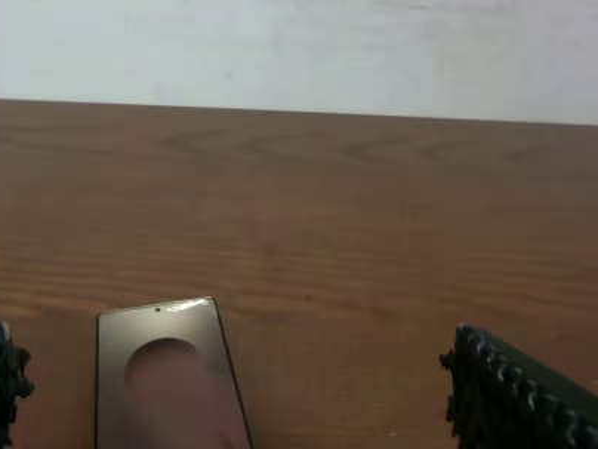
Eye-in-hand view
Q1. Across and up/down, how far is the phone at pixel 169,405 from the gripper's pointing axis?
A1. Move the gripper 1.6 inches to the left and 5.9 inches down.

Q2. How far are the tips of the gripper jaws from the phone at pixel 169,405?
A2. My estimate: 7.5 inches.

